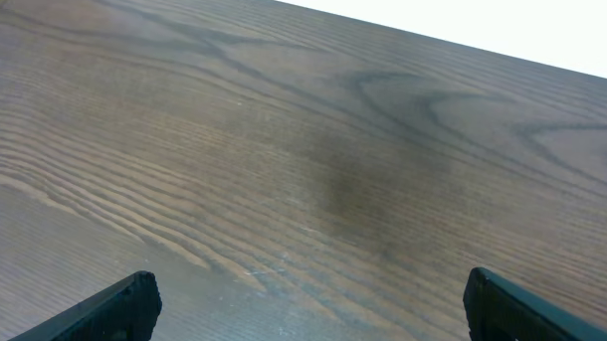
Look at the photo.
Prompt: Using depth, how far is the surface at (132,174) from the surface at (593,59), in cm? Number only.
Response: 52.8

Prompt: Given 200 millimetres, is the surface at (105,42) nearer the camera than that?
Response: No.

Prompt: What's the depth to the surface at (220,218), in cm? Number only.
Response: 33.2

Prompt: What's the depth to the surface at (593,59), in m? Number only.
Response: 0.357

